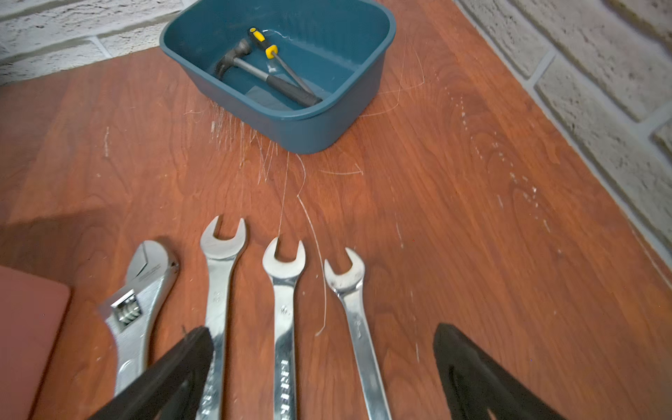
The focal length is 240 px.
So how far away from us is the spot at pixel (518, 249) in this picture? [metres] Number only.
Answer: 0.188
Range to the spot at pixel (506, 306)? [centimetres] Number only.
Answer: 16.9
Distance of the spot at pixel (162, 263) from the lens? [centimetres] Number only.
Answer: 19.7
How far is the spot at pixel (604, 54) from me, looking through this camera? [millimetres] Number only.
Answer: 200
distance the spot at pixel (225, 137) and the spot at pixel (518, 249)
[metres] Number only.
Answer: 0.299
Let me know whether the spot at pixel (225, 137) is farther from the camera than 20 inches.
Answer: no
